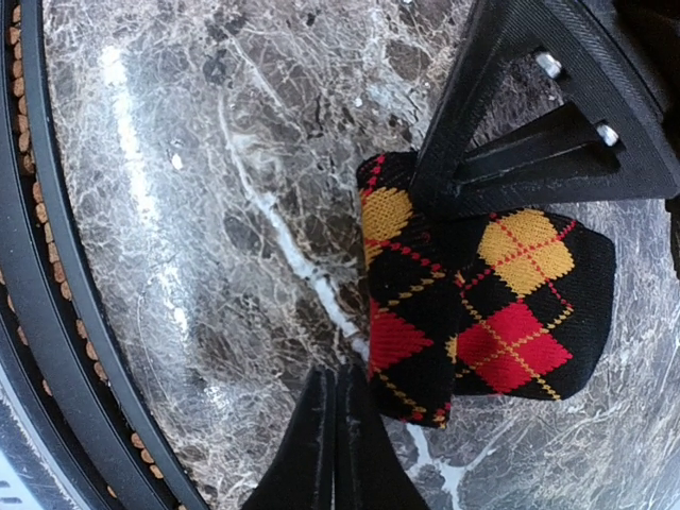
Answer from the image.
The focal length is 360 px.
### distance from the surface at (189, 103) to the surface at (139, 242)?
4.9 cm.

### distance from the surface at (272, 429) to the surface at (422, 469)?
7.5 cm.

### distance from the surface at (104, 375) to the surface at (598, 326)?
20.3 cm.

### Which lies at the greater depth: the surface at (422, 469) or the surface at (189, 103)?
The surface at (422, 469).

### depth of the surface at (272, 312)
12.2 cm.

